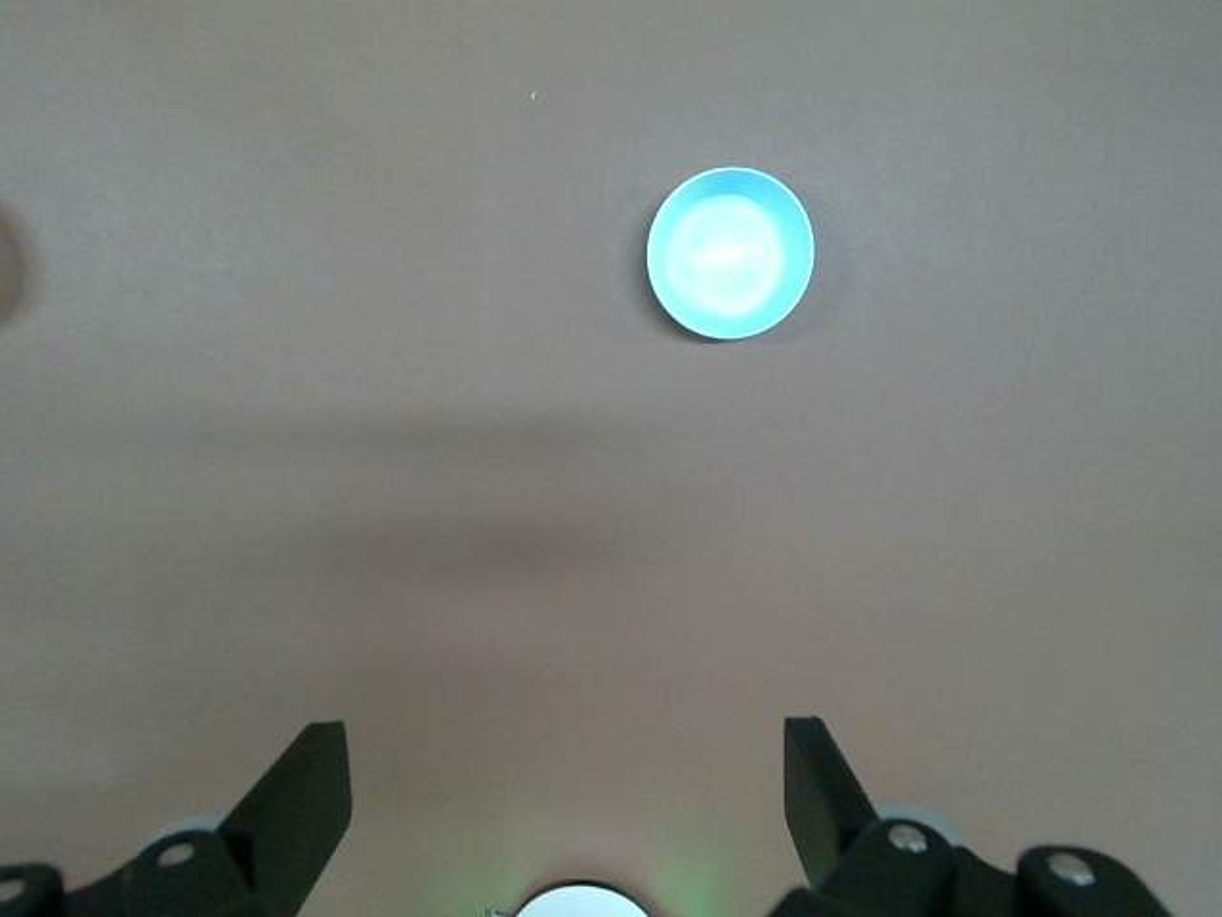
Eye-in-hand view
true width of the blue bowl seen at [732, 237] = 12.2 centimetres
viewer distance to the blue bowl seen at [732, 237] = 56.3 centimetres
